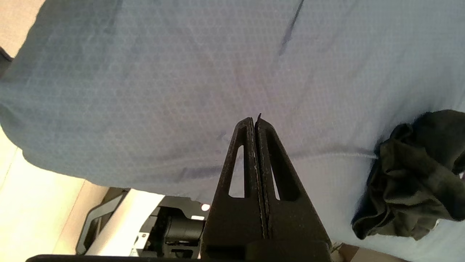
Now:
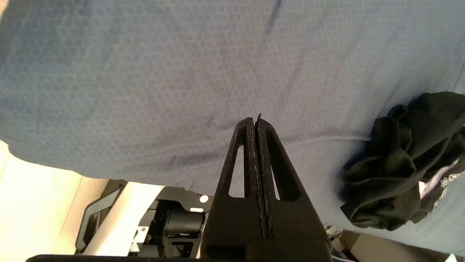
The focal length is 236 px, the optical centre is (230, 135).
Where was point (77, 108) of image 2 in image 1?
[96, 120]
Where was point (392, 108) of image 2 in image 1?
[396, 127]
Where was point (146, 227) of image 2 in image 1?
[146, 233]
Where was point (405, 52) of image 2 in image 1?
[410, 74]
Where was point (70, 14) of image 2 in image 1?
[96, 32]
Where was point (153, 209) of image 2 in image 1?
[154, 215]
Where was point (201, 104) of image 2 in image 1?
[214, 120]
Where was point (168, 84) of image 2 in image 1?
[183, 100]
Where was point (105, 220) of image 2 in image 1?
[106, 225]
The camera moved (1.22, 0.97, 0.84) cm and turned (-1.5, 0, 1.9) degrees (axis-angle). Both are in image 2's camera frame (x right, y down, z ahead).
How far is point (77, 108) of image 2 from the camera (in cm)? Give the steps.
Same point in image 1: (96, 120)
Lens distortion: small
Corrected for the turn = (96, 120) rotated by (1.5, 0, -1.9) degrees = (95, 118)
Parallax in x = 95 - 77 = 18 px
Pixels from centre = 95 - 230 = -135 px
Depth = (focal length * move right - pixels from centre * move ahead) / parallax = (236 * 1.22 - (-135) * 0.84) / 18 = (287.92 - (-113.4)) / 18 = 401.32 / 18 = 22.3 cm
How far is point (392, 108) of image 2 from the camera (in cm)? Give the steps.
Same point in image 1: (396, 127)
Lens distortion: small
Corrected for the turn = (396, 127) rotated by (1.5, 0, -1.9) degrees = (396, 115)
Parallax in y = 115 - 108 = 7 px, too small to triangulate
Estimated depth ~ 33.9 cm
